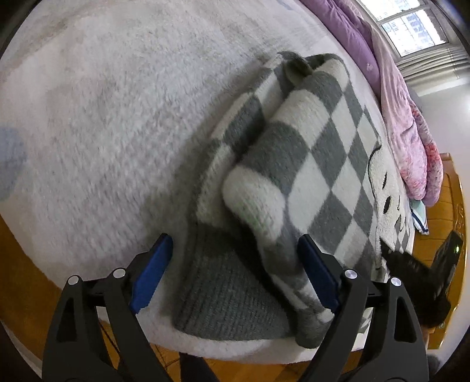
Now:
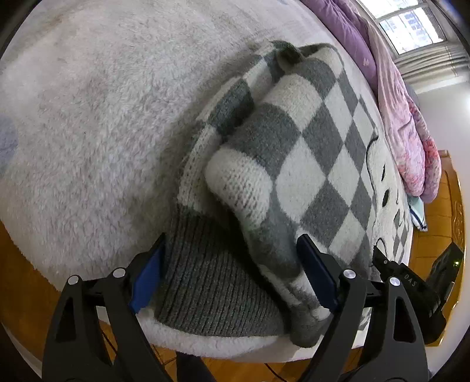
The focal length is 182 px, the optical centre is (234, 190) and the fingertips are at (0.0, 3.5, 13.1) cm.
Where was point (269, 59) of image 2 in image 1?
[278, 72]
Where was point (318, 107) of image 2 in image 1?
[325, 123]
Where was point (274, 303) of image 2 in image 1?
[282, 307]
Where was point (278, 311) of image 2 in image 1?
[285, 315]
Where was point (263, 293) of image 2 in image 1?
[272, 298]
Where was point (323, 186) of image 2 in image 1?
[328, 198]
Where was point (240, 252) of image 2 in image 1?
[253, 263]
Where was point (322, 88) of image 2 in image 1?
[330, 103]
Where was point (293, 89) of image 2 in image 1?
[302, 106]
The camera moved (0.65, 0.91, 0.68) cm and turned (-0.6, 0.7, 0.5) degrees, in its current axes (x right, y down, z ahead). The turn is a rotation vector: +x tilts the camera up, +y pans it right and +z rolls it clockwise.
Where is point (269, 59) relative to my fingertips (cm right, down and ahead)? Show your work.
In image 1: (278, 72)
Lens distortion: too large to triangulate
Depth by eye ≈ 14.0 cm
Right of the camera ≈ 3.4 cm
Down from the camera ≈ -12.7 cm
Offset = (right, down, depth) − fingertips = (3.4, -12.7, 14.0) − (0.0, 3.5, 13.1) = (3.4, -16.2, 0.9) cm
Would closing now pinch that exact spot? no
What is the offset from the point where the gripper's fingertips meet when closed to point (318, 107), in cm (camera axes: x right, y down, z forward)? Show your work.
In image 1: (325, 123)
Lens distortion: too large to triangulate
Depth by eye ≈ 12.4 cm
Right of the camera ≈ 6.7 cm
Down from the camera ≈ -6.6 cm
Offset = (right, down, depth) − fingertips = (6.7, -6.6, 12.4) − (0.0, 3.5, 13.1) = (6.7, -10.1, -0.7) cm
Would closing now pinch that exact spot? no
